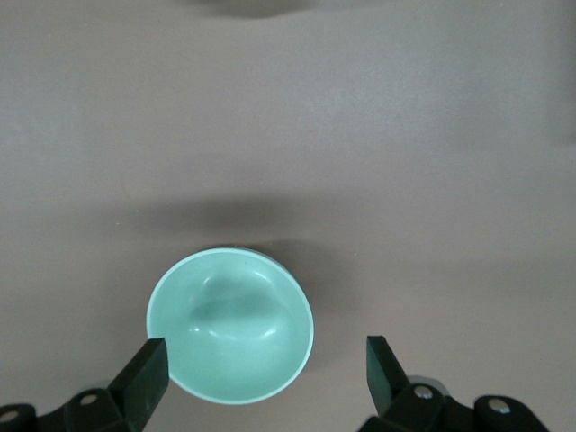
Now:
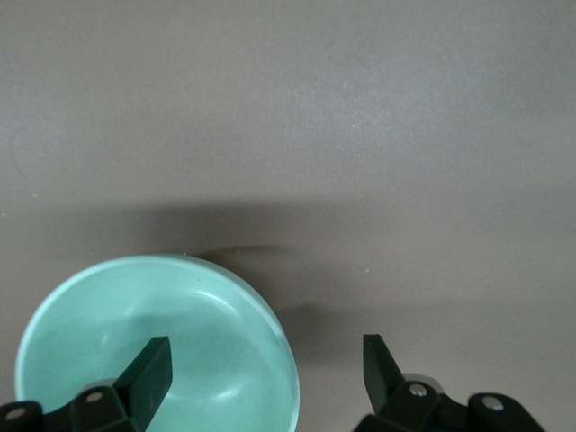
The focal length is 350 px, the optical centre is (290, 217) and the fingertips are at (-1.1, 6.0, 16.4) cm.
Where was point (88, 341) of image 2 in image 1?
[180, 302]
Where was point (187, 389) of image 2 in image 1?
[239, 333]
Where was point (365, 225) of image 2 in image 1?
[354, 218]
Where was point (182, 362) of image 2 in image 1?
[236, 316]
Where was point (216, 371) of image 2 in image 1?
[258, 321]
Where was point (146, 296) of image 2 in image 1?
[214, 273]
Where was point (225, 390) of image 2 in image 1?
[264, 334]
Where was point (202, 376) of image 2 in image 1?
[249, 325]
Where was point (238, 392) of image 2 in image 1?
[272, 335]
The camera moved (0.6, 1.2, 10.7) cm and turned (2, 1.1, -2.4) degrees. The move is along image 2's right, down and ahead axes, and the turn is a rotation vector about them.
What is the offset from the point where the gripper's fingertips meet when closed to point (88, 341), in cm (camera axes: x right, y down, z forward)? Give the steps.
Same point in image 1: (180, 302)
Lens distortion: small
Corrected for the turn = (180, 302) rotated by (-2, -1.1, 2.4) degrees = (168, 311)
Parallax in x = 168 - 88 = 80 px
Pixels from centre = 168 - 290 = -122 px
Depth = (focal length × move right - pixels from centre × move ahead) / parallax = (350 × 0.6 - (-122) × 10.7) / 80 = (210 - (-1305.4)) / 80 = 1515.4 / 80 = 18.9 cm
Right of the camera = (x - centre x) × depth / focal length = (88 - 290) × 18.9 / 350 = -10.9 cm
Down from the camera = (y - centre y) × depth / focal length = (341 - 217) × 18.9 / 350 = 6.7 cm
Offset = (right, down, depth) - fingertips = (-10.9, 6.7, 18.9) - (-1.1, 6.0, 16.4) = (-9.8, 0.7, 2.5) cm
Would the fingertips close on that exact spot? no
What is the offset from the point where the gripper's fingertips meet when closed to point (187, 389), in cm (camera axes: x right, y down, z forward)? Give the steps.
Same point in image 1: (239, 333)
Lens distortion: small
Corrected for the turn = (239, 333) rotated by (-2, -1.1, 2.4) degrees = (226, 345)
Parallax in y = 345 - 389 = -44 px
Pixels from centre = 345 - 217 = 128 px
Depth = (focal length × move down - pixels from centre × move ahead) / parallax = (350 × 1.2 - 128 × 10.7) / (-44) = (420 - 1369.6) / (-44) = -949.6 / (-44) = 21.6 cm
Right of the camera = (x - centre x) × depth / focal length = (187 - 290) × 21.6 / 350 = -6.4 cm
Down from the camera = (y - centre y) × depth / focal length = (389 - 217) × 21.6 / 350 = 10.6 cm
Offset = (right, down, depth) - fingertips = (-6.4, 10.6, 21.6) - (-1.1, 6.0, 16.4) = (-5.3, 4.6, 5.2) cm
Would the fingertips close on that exact spot? no
